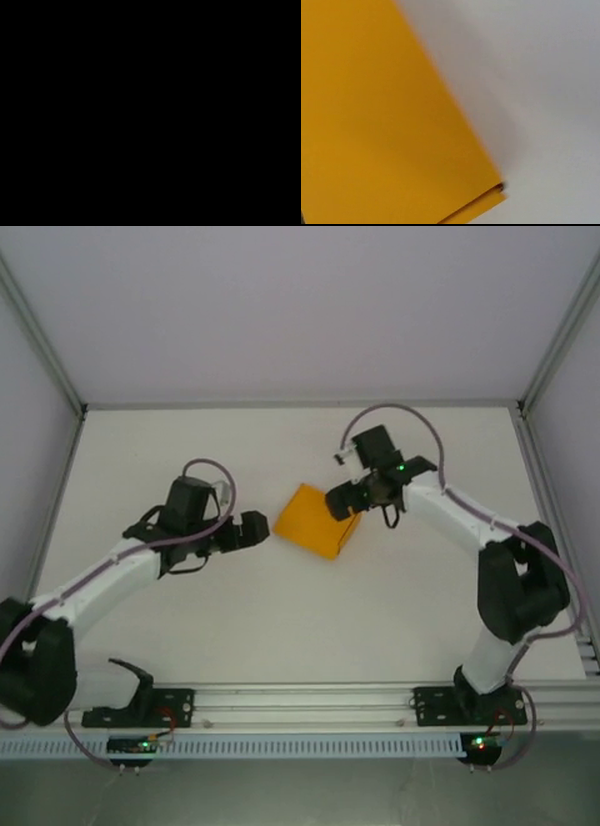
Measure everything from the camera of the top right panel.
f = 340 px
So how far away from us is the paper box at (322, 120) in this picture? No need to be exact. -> I'd say 16 cm.
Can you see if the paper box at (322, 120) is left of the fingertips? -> Yes
